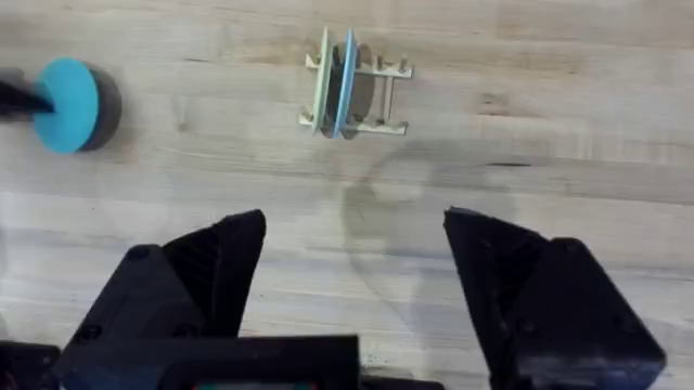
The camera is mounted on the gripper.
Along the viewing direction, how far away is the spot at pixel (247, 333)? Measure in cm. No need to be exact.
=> 50 centimetres
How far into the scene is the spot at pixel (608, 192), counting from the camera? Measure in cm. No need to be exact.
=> 48 centimetres
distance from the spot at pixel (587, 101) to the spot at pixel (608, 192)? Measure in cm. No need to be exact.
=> 11 centimetres
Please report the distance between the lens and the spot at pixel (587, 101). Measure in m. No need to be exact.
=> 0.47 metres
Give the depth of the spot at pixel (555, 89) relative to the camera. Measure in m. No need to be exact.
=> 0.47 metres
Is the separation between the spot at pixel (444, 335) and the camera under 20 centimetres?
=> No
